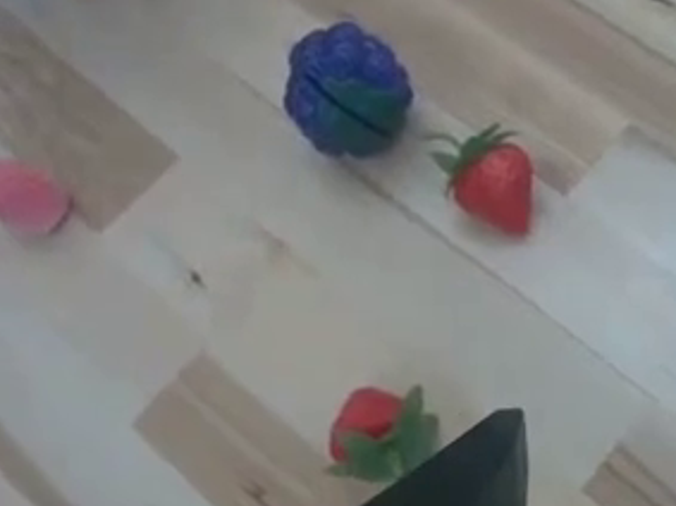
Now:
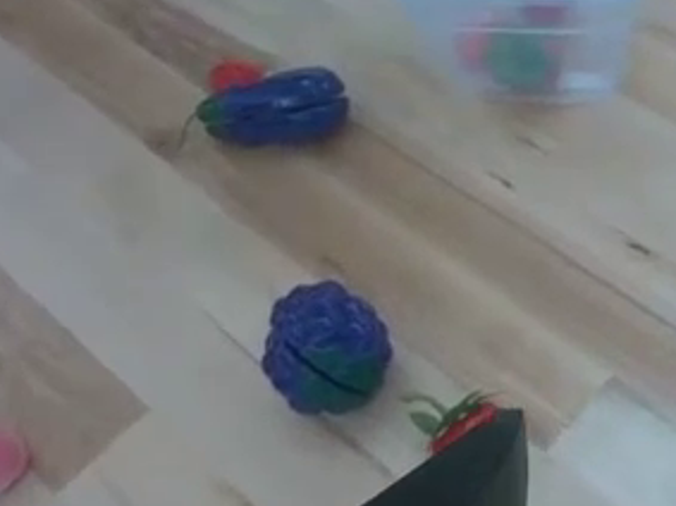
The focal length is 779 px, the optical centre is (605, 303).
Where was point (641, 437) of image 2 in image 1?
[660, 184]
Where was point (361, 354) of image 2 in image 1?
[382, 91]
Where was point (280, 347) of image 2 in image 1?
[301, 81]
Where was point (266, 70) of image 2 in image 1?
out of view
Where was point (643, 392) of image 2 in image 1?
[663, 141]
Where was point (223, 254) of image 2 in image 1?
[240, 9]
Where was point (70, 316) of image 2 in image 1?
[95, 71]
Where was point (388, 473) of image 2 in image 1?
[411, 215]
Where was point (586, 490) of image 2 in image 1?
[605, 232]
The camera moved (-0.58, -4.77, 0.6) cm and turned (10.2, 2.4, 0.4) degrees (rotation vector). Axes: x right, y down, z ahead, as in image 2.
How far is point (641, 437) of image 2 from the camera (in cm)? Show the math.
In image 1: (660, 184)
Lens distortion: small
With the camera's turn undone = (660, 184) rotated by (-10.2, -2.4, -0.4) degrees = (626, 323)
Parallax in y = 323 − 437 = -114 px
Pixels from centre = 323 − 303 = 20 px
Depth = (focal length × move down − pixels from centre × move ahead) / parallax = (779 × (-4.77) − 20 × 0.6) / (-114) = (-3715.83 − 12) / (-114) = -3727.83 / (-114) = 32.7 cm
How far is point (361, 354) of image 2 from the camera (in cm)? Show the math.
In image 1: (382, 91)
Lens distortion: small
With the camera's turn undone = (382, 91) rotated by (-10.2, -2.4, -0.4) degrees = (353, 234)
Parallax in y = 234 − 354 = -120 px
Pixels from centre = 234 − 303 = -69 px
Depth = (focal length × move down − pixels from centre × move ahead) / parallax = (779 × (-4.77) − (-69) × 0.6) / (-120) = (-3715.83 − (-41.4)) / (-120) = -3674.43 / (-120) = 30.6 cm
